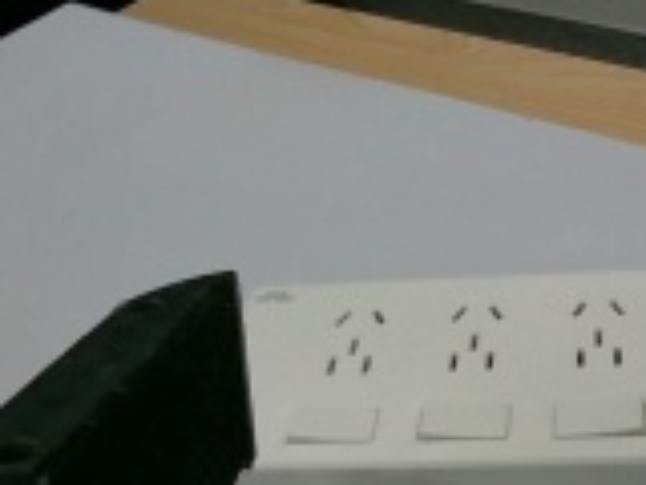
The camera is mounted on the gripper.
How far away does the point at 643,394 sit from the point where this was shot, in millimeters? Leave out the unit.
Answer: 269
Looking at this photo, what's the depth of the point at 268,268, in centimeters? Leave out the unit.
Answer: 41.1
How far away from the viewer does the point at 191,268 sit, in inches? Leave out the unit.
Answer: 16.7
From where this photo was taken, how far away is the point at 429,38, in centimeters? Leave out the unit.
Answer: 59.0
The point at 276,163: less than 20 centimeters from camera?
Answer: No
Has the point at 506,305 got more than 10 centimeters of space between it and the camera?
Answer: Yes
